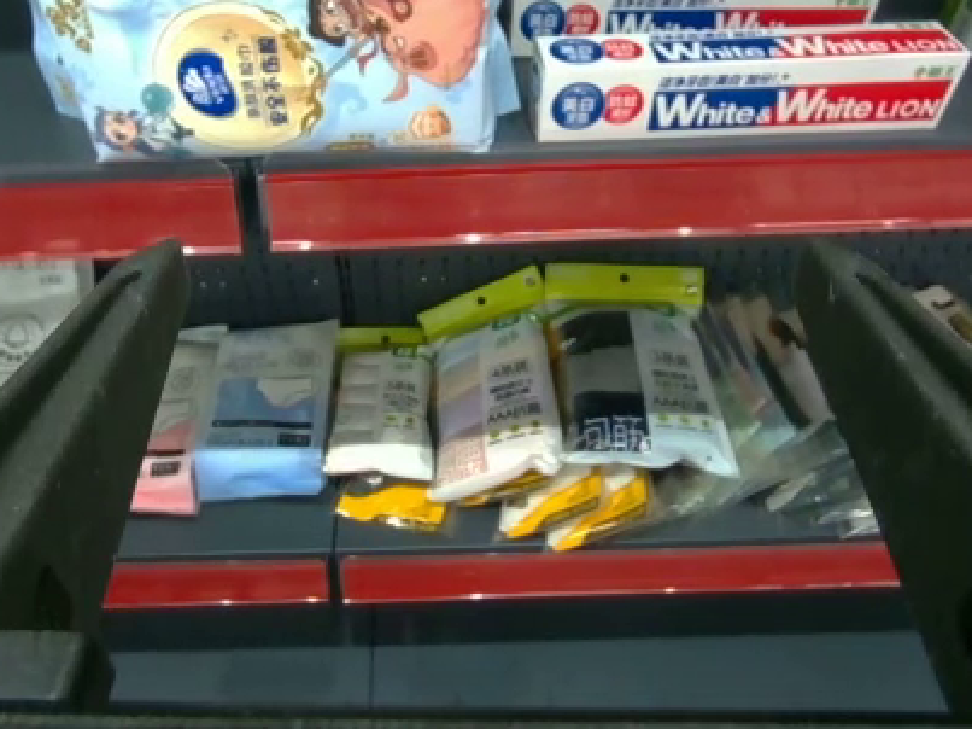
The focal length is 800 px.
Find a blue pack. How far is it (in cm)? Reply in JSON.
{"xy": [295, 32], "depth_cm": 35.9}
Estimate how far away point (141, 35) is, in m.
0.362
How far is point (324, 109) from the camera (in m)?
0.384
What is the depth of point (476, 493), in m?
0.714
